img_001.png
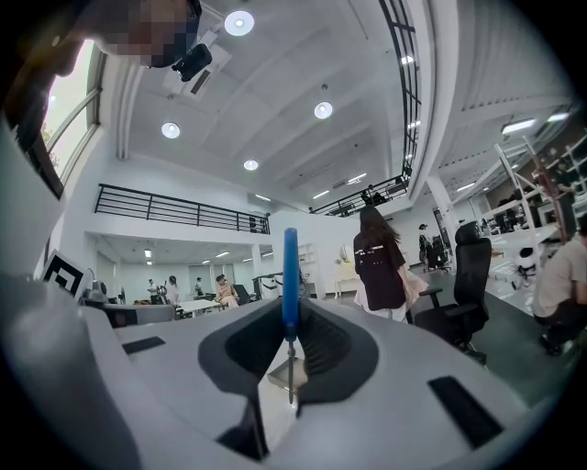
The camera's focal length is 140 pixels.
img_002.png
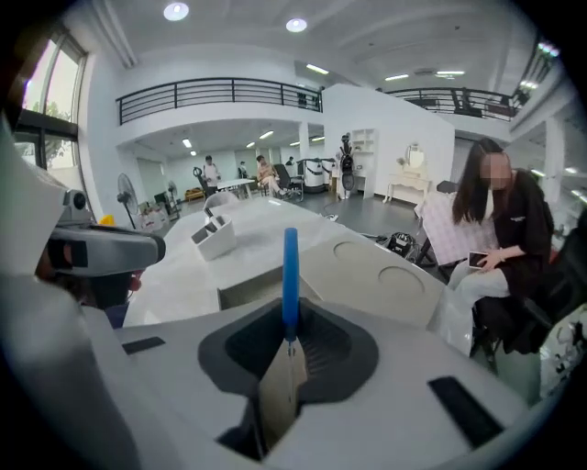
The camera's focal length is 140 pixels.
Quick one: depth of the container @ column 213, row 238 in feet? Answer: 1.1
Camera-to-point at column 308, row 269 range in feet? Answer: 0.8
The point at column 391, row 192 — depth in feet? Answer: 9.7
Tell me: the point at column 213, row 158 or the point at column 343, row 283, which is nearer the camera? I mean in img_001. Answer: point at column 343, row 283
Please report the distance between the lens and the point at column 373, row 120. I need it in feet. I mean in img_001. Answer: 12.4
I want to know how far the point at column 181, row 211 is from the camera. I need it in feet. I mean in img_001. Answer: 11.2
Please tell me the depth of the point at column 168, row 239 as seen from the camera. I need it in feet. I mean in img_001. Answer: 9.3
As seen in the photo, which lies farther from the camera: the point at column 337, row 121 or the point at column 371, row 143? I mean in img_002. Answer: point at column 337, row 121
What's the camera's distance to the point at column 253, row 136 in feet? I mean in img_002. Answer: 15.5
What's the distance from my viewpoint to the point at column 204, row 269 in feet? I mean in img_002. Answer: 1.0
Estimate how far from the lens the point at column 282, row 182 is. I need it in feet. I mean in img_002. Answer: 9.9
